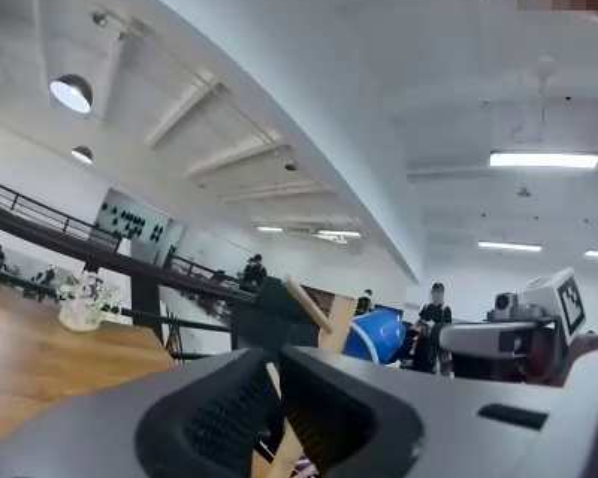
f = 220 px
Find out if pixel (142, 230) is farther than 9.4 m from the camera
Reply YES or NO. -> NO
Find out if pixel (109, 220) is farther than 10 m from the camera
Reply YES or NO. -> NO
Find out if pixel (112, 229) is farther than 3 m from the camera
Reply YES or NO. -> YES
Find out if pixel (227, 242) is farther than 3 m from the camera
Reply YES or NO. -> YES
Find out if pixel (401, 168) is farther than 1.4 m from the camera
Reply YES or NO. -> YES
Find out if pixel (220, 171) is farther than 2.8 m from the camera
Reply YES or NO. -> YES
